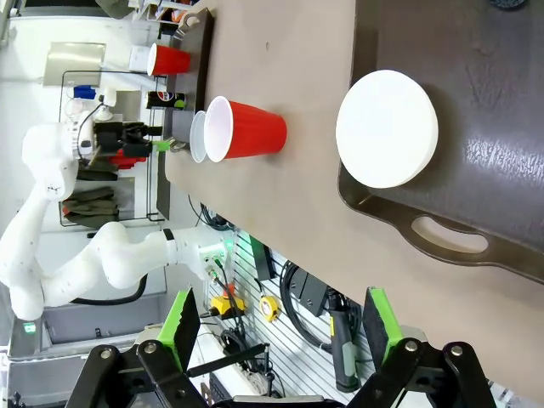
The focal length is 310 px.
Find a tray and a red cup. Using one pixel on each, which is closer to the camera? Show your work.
Tray: at (474, 54), depth ≈ 22.6 cm
Red cup: at (239, 129), depth ≈ 41.5 cm
Depths: 22.6 < 41.5
Closer to the camera: tray
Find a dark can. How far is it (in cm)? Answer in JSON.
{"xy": [157, 99], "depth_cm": 77.6}
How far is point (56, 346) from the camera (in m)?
3.447
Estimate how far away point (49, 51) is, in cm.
266.9
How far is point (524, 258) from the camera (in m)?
0.202
